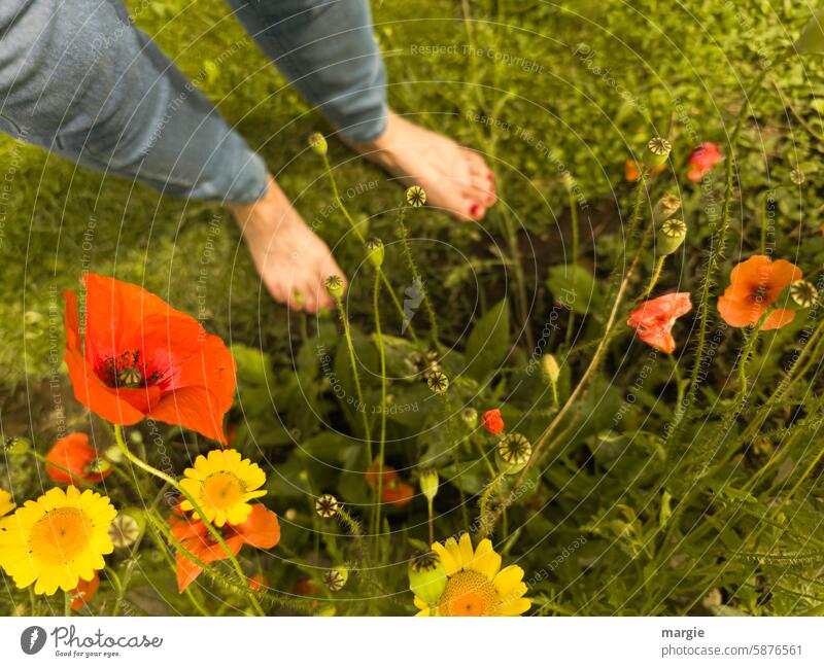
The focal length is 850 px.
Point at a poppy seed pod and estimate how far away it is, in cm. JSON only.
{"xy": [426, 577], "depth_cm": 29.7}
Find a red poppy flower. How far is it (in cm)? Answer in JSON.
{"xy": [146, 360], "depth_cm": 35.5}
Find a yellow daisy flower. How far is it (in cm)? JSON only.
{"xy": [476, 583], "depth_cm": 34.4}
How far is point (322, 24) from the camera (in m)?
0.423
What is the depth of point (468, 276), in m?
0.488
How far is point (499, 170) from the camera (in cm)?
50.6
